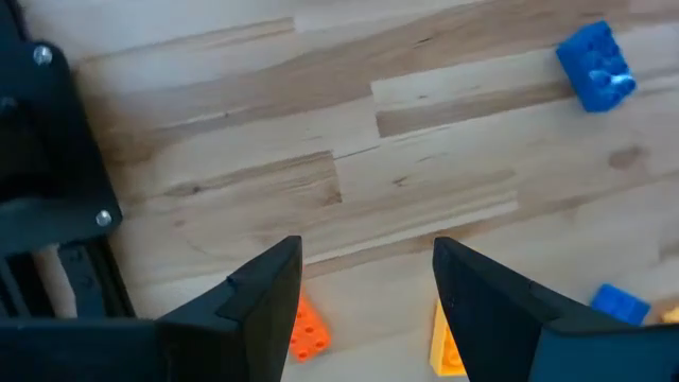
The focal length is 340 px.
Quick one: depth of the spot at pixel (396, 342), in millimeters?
about 309 millimeters

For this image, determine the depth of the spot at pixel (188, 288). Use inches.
about 10.7 inches

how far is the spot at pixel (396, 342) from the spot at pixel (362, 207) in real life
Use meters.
about 0.130 meters

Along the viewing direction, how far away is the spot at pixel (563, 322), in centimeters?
about 5.9 centimeters

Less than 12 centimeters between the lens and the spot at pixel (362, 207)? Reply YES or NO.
NO

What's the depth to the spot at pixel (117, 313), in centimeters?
about 24.9 centimeters

